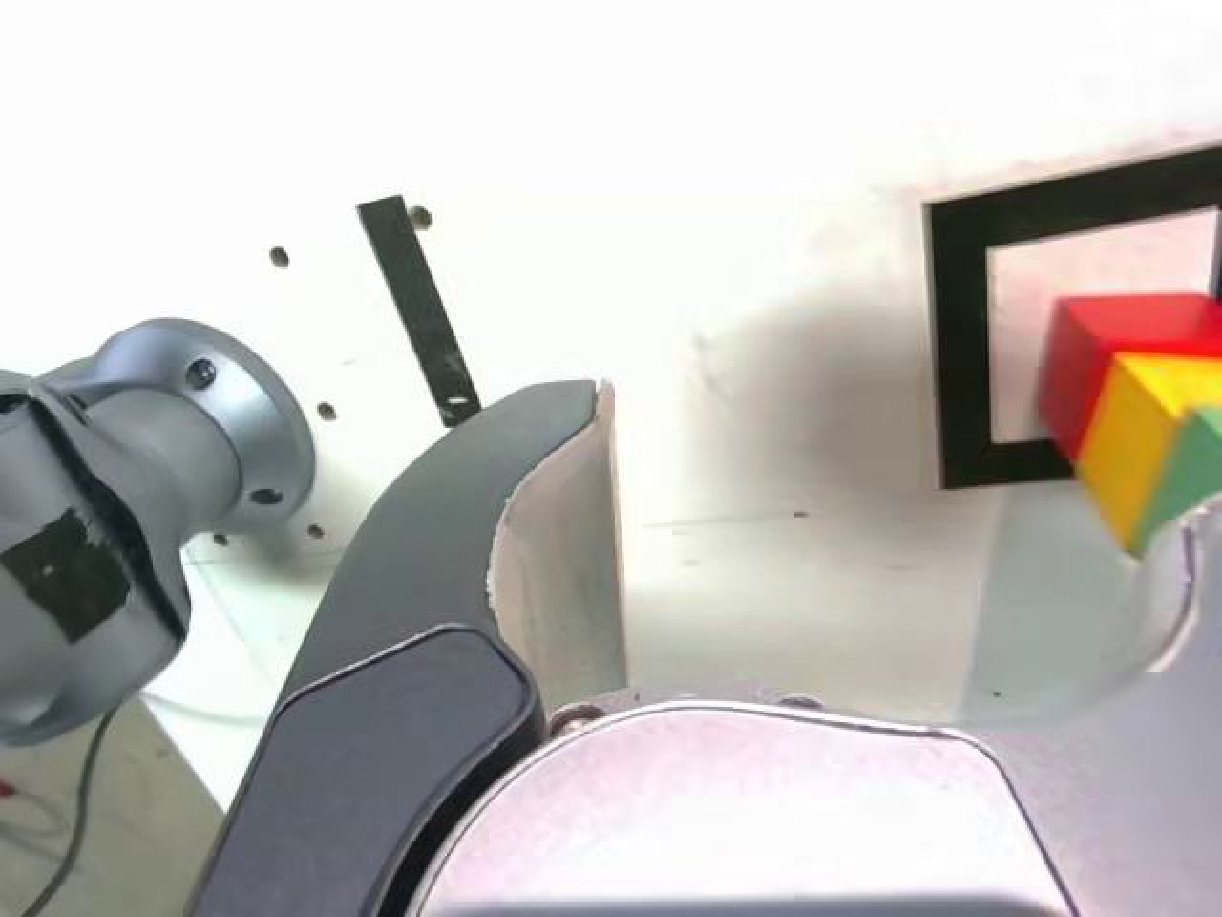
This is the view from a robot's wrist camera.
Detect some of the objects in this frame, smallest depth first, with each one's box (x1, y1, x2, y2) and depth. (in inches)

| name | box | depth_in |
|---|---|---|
| green block | [1134, 405, 1222, 556] | 6.5 |
| yellow block | [1077, 353, 1222, 548] | 7.2 |
| red block | [1039, 294, 1222, 460] | 8.4 |

